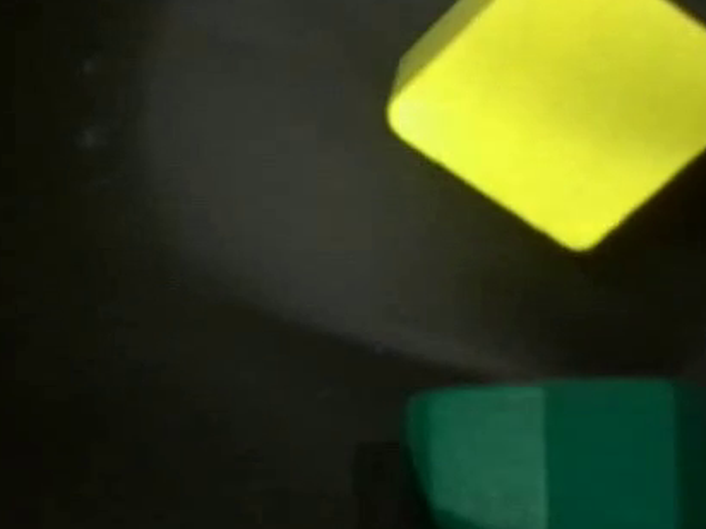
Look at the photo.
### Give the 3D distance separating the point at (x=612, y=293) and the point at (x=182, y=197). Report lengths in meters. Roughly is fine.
0.06m

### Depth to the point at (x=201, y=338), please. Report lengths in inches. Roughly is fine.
7in

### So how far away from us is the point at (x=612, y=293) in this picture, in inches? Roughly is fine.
7in

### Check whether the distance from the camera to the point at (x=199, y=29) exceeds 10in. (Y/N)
N

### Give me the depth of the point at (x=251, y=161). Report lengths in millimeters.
184mm

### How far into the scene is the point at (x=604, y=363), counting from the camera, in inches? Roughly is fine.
7in

